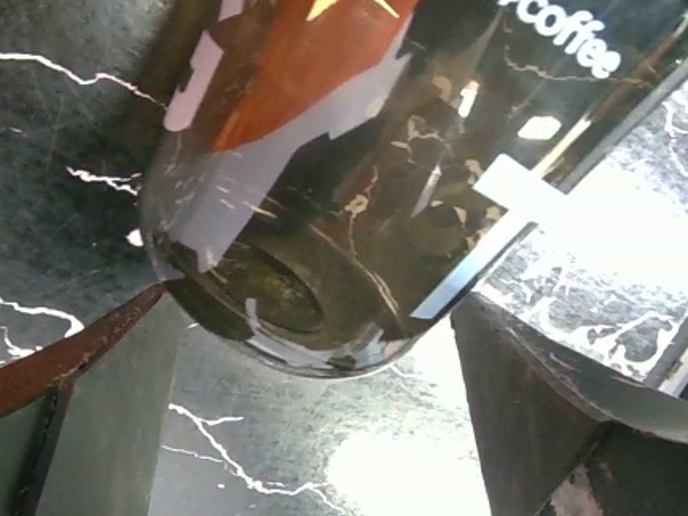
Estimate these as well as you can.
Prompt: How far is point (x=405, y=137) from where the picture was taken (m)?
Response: 0.094 m

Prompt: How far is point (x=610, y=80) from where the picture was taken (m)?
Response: 0.087 m

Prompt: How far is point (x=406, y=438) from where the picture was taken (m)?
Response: 0.213 m

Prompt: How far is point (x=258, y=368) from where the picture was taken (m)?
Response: 0.181 m

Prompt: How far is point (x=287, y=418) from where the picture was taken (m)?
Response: 0.192 m

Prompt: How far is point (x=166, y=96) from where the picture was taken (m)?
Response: 0.142 m

